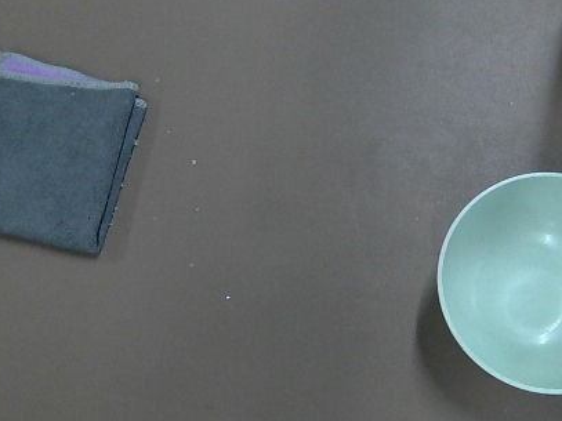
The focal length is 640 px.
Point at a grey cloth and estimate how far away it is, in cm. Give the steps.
Pixel: (33, 169)
Edges: (19, 237), (57, 66)
Size in pixels = √((57 − 19)² + (237 − 66)²) = 175 px
Physical size ≈ 12.9 cm
Distance = focal length × physical size ÷ size in pixels = 640 × 12.9 ÷ 175 = 47.2 cm
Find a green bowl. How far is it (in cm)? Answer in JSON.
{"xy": [551, 286], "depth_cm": 42.0}
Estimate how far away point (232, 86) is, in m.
0.464
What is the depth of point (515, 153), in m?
0.449
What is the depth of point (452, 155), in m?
0.450
